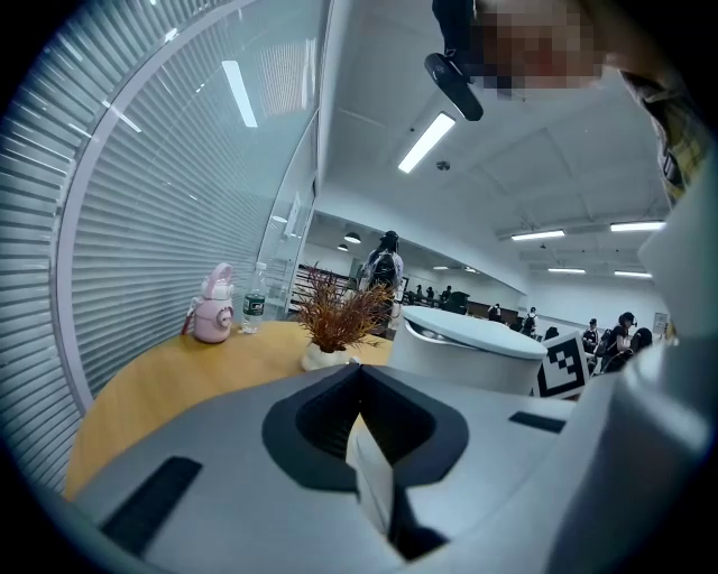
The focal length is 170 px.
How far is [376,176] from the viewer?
3278 millimetres

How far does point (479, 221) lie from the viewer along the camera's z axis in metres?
3.992

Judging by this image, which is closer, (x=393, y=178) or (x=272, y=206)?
(x=272, y=206)

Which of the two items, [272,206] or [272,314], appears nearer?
[272,206]

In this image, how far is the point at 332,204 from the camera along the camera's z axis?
3.156 meters

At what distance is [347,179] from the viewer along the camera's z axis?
3.171 m

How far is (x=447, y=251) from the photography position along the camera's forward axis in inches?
152.22

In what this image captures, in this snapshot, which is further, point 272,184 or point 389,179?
point 389,179

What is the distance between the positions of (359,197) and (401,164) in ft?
4.174

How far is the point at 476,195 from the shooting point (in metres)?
3.177

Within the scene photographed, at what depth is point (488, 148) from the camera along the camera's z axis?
1938 millimetres

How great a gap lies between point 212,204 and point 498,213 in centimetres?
525.8

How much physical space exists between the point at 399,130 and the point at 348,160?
4.169ft

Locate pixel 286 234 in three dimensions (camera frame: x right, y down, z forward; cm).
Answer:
(-77.8, -53.4, 170.8)

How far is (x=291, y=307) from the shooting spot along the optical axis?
3.252 metres

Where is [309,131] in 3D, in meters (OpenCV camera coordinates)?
(-0.436, -1.342, 1.156)

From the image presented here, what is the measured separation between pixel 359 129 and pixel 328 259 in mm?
3402

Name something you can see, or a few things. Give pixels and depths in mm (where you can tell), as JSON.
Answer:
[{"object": "pink bottle", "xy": [211, 316], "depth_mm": 332}, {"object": "clear water bottle", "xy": [255, 302]}]
